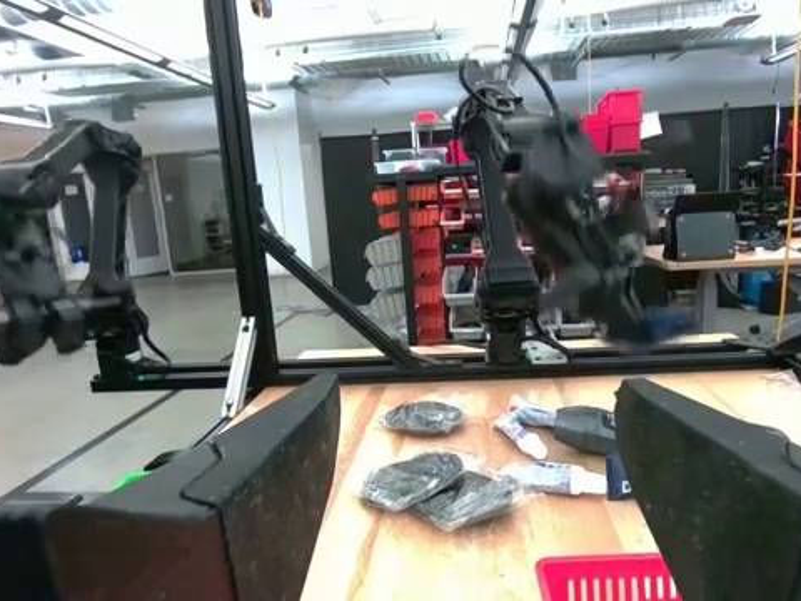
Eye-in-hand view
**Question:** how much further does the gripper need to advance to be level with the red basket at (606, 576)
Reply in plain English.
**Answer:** For the fingertips to be even with the red basket at (606, 576), the arm must advance 4.9 inches.

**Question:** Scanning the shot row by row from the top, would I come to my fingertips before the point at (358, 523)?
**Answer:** Yes.

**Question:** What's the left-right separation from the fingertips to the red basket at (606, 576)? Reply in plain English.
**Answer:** The left/right displacement of the red basket at (606, 576) relative to the tool tip is 3.5 inches to the right.

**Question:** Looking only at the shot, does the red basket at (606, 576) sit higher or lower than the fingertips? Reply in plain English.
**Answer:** The red basket at (606, 576) is lower in the shot.

